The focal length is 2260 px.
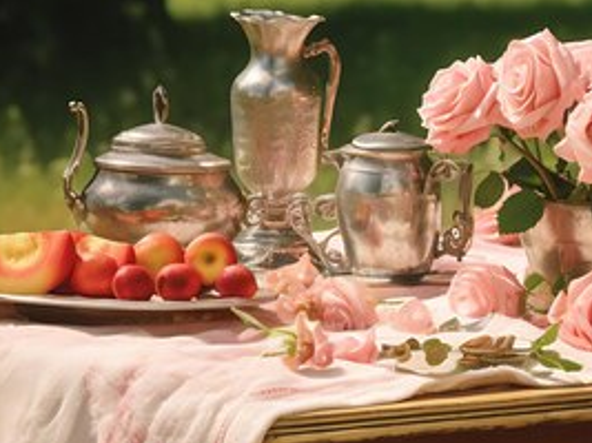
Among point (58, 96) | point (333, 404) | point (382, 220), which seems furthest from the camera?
point (58, 96)

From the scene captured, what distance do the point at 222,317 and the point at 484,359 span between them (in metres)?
0.61

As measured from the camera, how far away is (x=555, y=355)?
373 centimetres

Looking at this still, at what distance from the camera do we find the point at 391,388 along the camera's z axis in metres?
3.59

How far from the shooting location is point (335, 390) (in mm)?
3599

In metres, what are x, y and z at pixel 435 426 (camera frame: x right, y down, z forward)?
(0.22, 0.32, 3.54)

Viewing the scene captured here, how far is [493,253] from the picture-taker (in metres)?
4.81

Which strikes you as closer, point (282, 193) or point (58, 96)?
point (282, 193)

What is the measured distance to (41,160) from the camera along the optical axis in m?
9.81

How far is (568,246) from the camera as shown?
4.07 meters

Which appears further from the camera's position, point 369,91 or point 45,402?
point 369,91

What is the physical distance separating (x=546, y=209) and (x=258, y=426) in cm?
89

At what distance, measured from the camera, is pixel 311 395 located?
3.57 m

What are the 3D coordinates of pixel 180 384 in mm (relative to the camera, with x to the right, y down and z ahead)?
(-187, 264, 3666)

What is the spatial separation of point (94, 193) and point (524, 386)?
110 cm

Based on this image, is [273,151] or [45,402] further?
[273,151]

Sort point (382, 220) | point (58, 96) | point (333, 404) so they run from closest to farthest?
point (333, 404) < point (382, 220) < point (58, 96)

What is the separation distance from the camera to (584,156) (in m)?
3.82

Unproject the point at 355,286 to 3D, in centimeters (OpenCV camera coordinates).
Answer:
(11, 12, 410)

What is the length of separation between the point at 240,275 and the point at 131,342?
0.28m

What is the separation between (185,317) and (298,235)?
0.58 metres

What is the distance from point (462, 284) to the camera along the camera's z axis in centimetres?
416

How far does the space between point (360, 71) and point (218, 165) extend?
28.8ft
